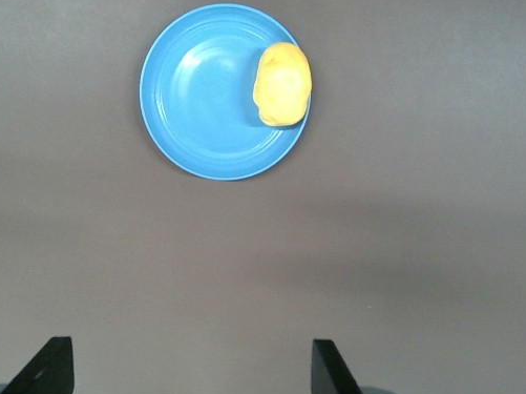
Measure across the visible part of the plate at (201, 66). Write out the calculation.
True span: about 19.9 cm
Opposite edges: (206, 7), (238, 178)
Span in pixels = sqrt((238 - 206)^2 + (178 - 7)^2) = 174 px
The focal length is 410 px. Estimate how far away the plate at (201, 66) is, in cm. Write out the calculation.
Depth = focal length * true span / span in pixels = 410 * 19.9 / 174 = 46.9 cm
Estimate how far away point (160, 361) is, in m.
0.590
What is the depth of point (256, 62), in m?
0.480
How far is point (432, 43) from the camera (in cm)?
47.7
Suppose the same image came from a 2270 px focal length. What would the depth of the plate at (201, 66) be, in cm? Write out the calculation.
Depth = focal length * true span / span in pixels = 2270 * 19.9 / 174 = 259.6 cm
